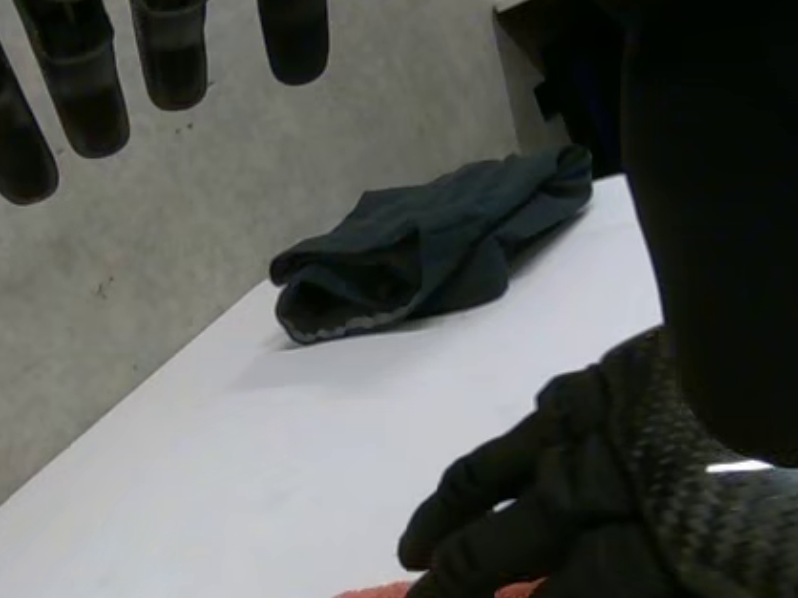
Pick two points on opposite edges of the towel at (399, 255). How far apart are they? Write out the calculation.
Physical span ≈ 25.8 cm
Endpoints: (283, 287), (583, 205)
Span in pixels = √((583 − 283)² + (287 − 205)²) = 311 px
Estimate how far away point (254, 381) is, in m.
0.648
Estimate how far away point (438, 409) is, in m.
0.457
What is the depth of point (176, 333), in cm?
85.8
